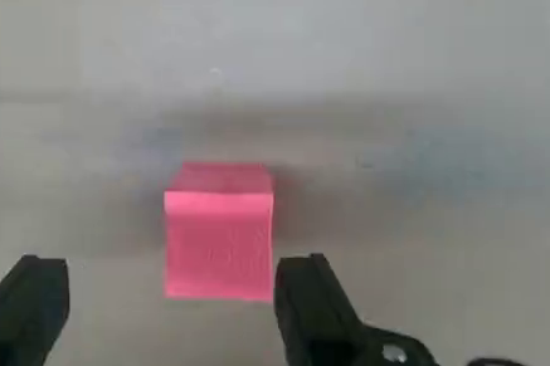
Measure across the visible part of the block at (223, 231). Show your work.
Physical span: about 5.7 cm
Opposite edges: (167, 230), (272, 232)
Span in the image = sqrt((272 - 167)^2 + (232 - 230)^2) = 105 px
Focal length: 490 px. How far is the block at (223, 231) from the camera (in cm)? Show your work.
Depth = focal length * physical span / span in the image = 490 * 5.7 / 105 = 26.6 cm
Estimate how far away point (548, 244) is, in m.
0.371
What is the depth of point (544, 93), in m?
0.363
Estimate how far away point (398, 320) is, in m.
0.385
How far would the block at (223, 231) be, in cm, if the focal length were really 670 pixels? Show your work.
Depth = focal length * physical span / span in the image = 670 * 5.7 / 105 = 36.4 cm
